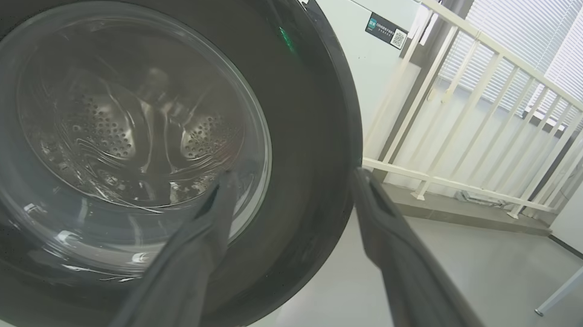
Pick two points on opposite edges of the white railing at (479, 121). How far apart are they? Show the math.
True span ≈ 83.3 cm
Endpoints: (440, 185), (519, 58)
Span in the image = √((519 − 440)² + (185 − 58)²) = 150 px
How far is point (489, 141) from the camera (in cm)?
179.2
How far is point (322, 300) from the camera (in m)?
0.854
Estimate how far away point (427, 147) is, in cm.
170.7
